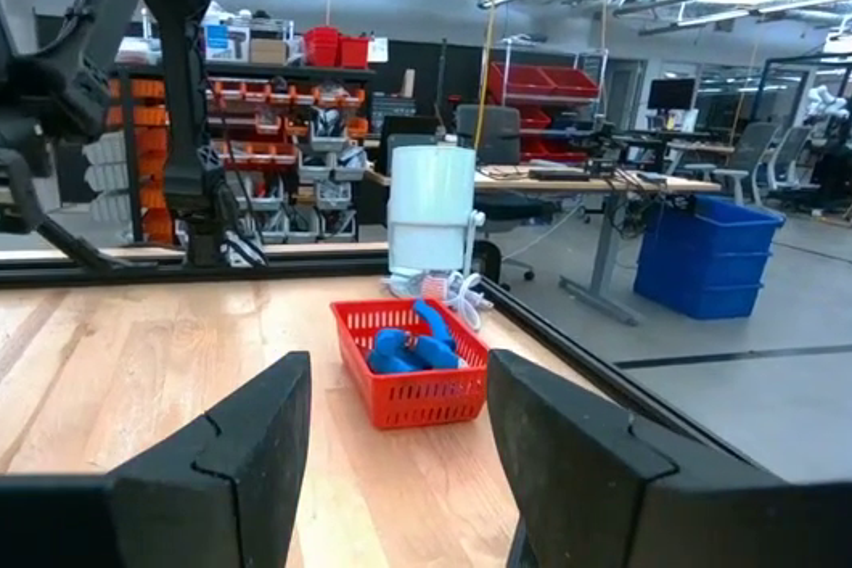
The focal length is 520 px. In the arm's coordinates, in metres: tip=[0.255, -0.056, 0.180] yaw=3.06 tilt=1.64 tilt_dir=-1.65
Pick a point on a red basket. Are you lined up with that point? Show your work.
Red basket: at (426, 398)
Spot straight below the gripper: below the picture
Offset right in the picture ≈ 0.057 m
Offset up in the picture ≈ 0.265 m
Picture right, in the arm's axes = (cos(yaw), sin(yaw)) = (cos(3.06), sin(3.06)) = (-0.997, 0.082)
Picture up, in the arm's axes = (-sin(yaw), cos(yaw)) = (-0.082, -0.997)
Move = offset right · picture right + offset up · picture up = 0.057 · (-0.997, 0.082) + 0.265 · (-0.082, -0.997) = (-0.079, -0.260) m
Target = tip + move = (0.255, -0.056) + (-0.079, -0.260) = (0.176, -0.316) m
Distance to move = √((-0.079)² + (-0.260)²) = 0.272 m
Lined up (within 0.02 m)? 0.272 ≥ 0.02, so no
